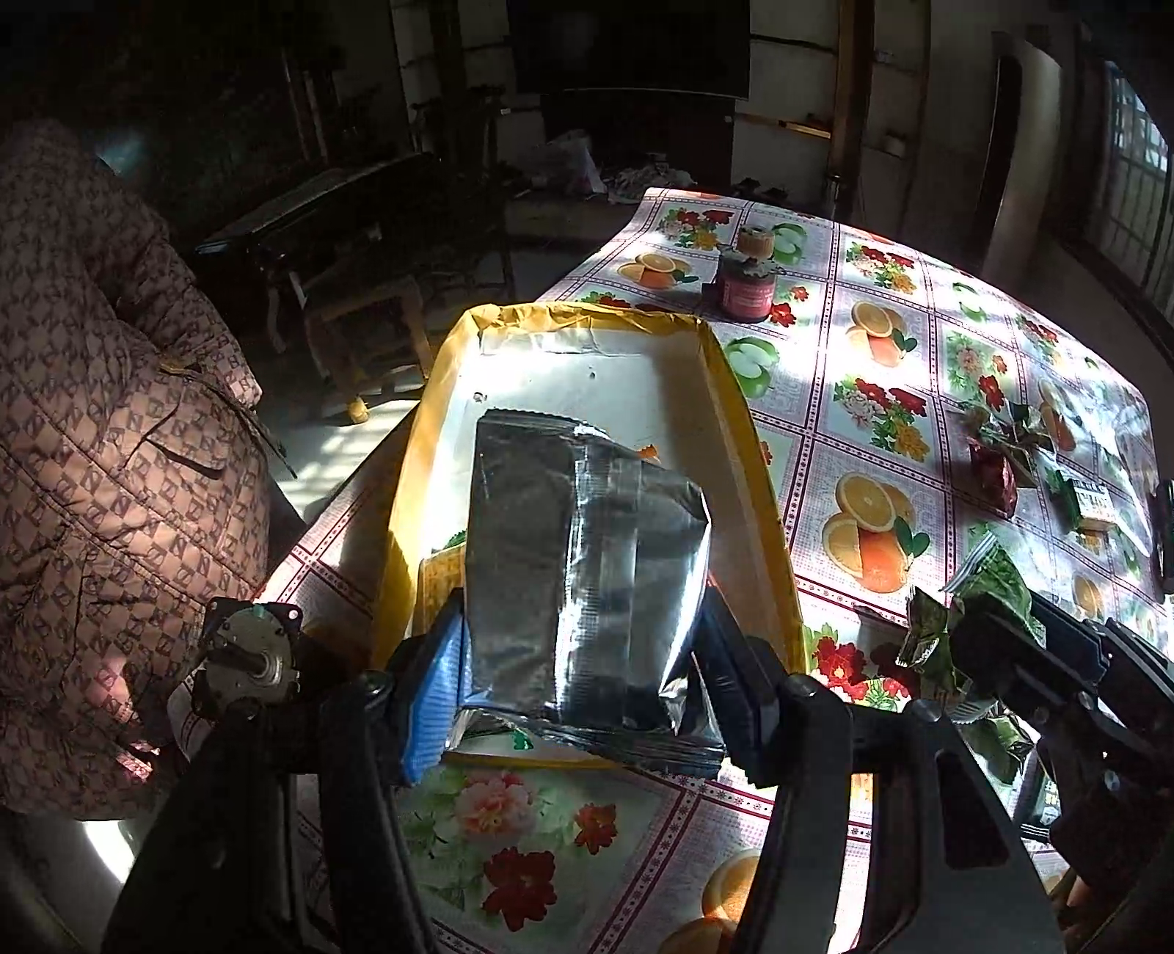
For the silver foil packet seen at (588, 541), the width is 5.7 cm.
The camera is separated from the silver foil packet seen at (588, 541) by 10.5 cm.
